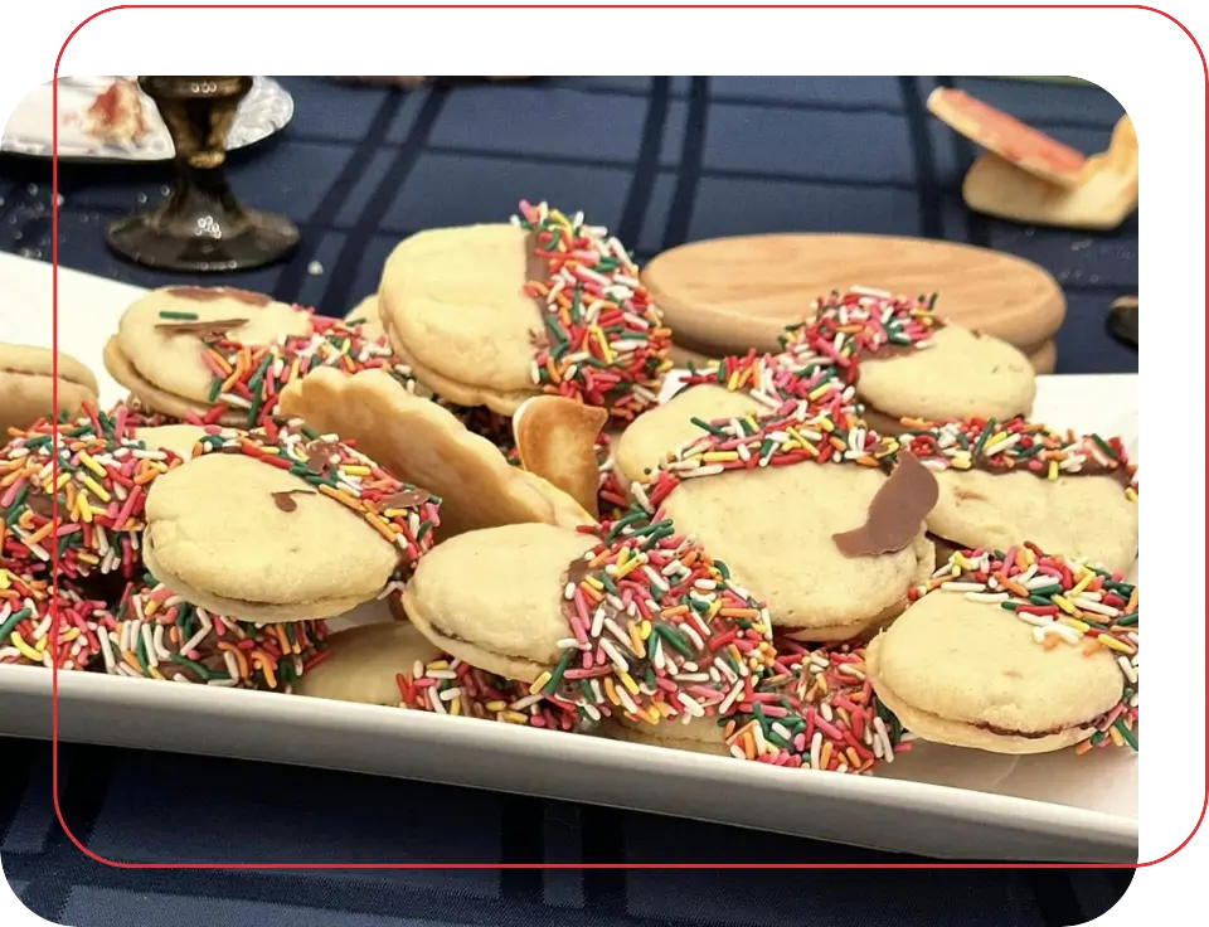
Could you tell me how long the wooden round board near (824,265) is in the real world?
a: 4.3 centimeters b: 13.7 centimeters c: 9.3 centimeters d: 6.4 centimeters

c: 9.3 centimeters

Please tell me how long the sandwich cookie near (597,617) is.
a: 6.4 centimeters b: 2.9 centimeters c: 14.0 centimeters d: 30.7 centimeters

a: 6.4 centimeters

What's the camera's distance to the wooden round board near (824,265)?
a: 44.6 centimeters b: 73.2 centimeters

a: 44.6 centimeters

